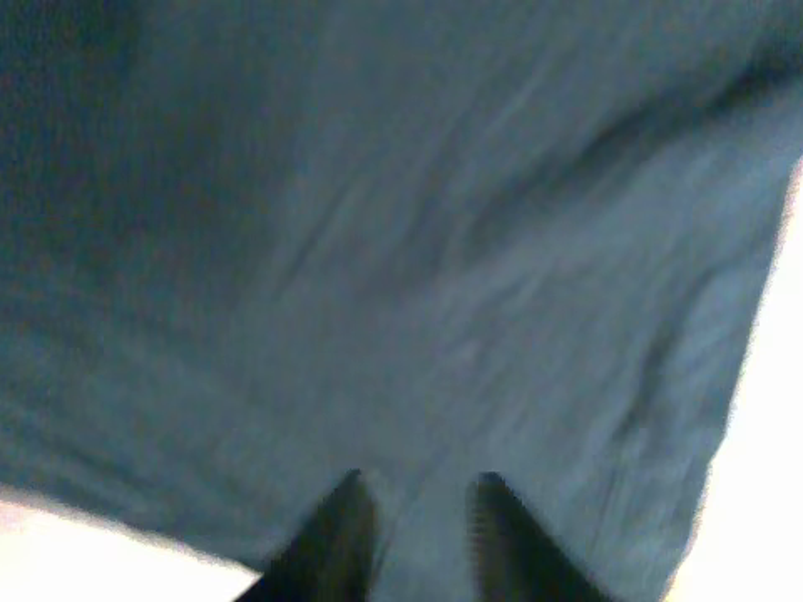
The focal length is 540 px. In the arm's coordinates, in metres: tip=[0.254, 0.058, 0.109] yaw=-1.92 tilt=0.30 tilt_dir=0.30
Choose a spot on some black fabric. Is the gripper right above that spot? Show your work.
Black fabric: pixel (311, 239)
Where the gripper would land: (477, 331)
Gap right in the picture ≈ -0.066 m
Gap up in the picture ≈ 0.035 m
Picture right, in the arm's axes = (cos(yaw), sin(yaw)) = (cos(-1.92), sin(-1.92)) = (-0.342, -0.940)
Picture up, in the arm's axes = (-sin(yaw), cos(yaw)) = (0.940, -0.342)
Move = gap right × picture right + gap up × picture up = -0.066 × (-0.342, -0.940) + 0.035 × (0.940, -0.342) = (0.055, 0.050) m
New position = tip + move = (0.254, 0.058) + (0.055, 0.050) = (0.309, 0.108) m
Distance to move = √(0.055² + 0.050²) = 0.074 m
Lined up (within 0.02 m)? 0.074 ≥ 0.02, so no
